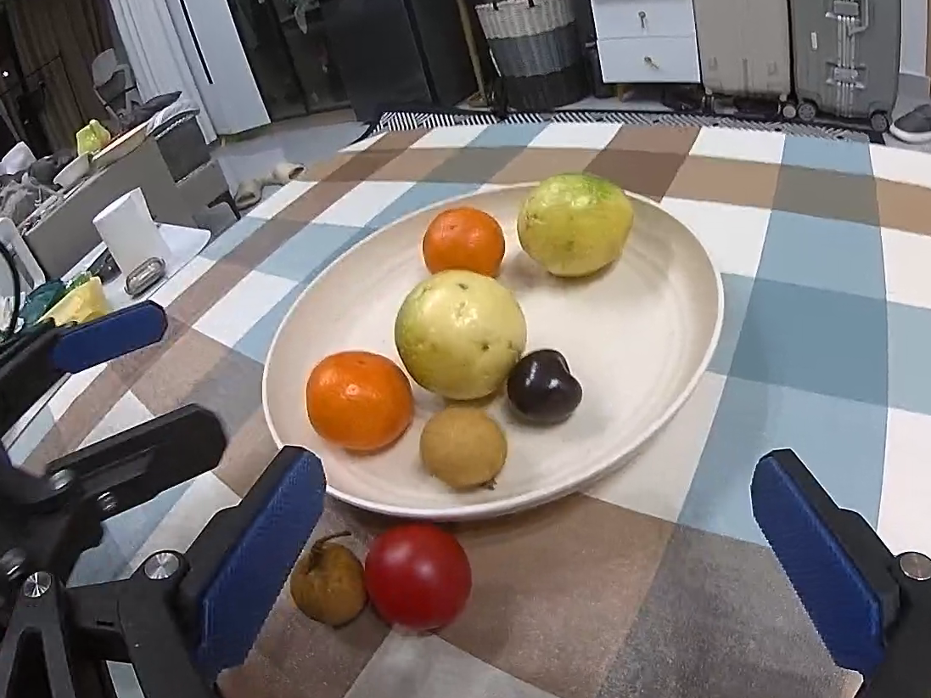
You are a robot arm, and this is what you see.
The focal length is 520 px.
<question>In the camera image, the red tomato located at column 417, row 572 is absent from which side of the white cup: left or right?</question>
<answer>left</answer>
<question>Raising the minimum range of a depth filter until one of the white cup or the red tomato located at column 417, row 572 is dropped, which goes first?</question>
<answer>the red tomato</answer>
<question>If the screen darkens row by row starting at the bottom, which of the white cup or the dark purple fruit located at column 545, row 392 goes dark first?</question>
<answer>the dark purple fruit</answer>
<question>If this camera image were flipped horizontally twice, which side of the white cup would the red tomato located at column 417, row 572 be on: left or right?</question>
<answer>right</answer>
